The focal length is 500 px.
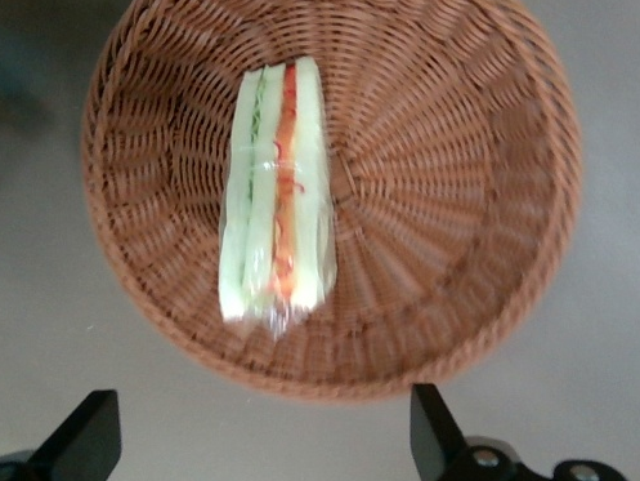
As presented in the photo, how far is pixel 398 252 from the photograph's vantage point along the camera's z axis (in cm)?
34.3

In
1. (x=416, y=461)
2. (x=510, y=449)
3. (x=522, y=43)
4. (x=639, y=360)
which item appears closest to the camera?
(x=416, y=461)

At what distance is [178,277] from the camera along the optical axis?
352 mm

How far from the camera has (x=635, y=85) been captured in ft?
0.99

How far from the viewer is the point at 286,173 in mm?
258

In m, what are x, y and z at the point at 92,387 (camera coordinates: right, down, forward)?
(-0.190, 0.122, 0.427)

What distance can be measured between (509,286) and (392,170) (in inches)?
4.11

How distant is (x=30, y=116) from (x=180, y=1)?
152 millimetres

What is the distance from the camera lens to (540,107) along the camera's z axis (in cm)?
26.6

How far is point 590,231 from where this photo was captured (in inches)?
13.28

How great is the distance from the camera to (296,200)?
9.98 inches

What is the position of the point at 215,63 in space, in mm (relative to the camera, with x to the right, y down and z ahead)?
(-66, -113, 317)

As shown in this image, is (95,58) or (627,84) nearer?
(627,84)

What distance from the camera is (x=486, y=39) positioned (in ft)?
0.89

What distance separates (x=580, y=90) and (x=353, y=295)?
20.1cm

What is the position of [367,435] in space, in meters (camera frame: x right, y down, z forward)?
(0.040, 0.160, 0.416)

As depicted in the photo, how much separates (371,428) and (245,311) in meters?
0.22

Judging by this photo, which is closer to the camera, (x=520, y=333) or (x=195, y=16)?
(x=195, y=16)

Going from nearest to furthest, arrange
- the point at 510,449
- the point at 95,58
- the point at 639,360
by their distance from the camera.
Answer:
the point at 95,58 → the point at 639,360 → the point at 510,449

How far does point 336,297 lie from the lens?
1.192 feet

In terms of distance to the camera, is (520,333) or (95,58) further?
(520,333)

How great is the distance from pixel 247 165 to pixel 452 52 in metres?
0.14

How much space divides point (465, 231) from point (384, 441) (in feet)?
0.64
